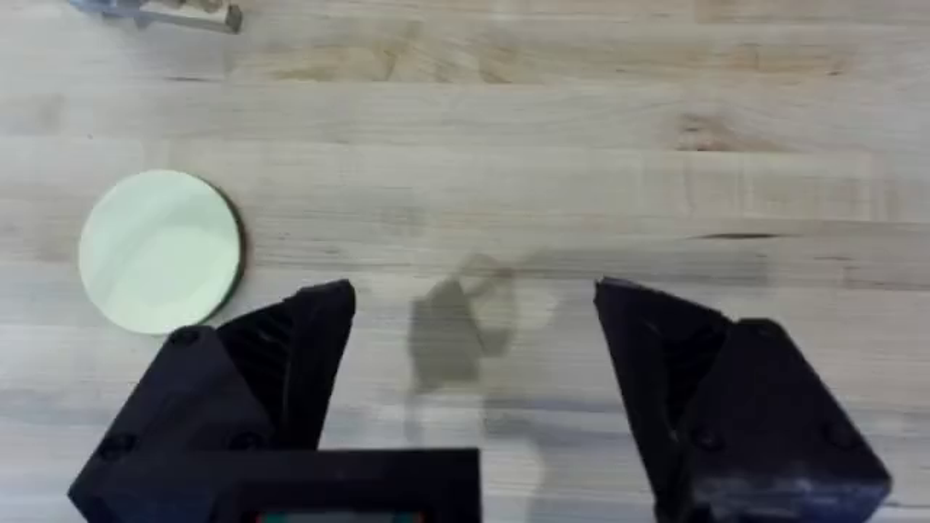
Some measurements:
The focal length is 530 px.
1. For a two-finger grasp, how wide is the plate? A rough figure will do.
Just about 12 cm.
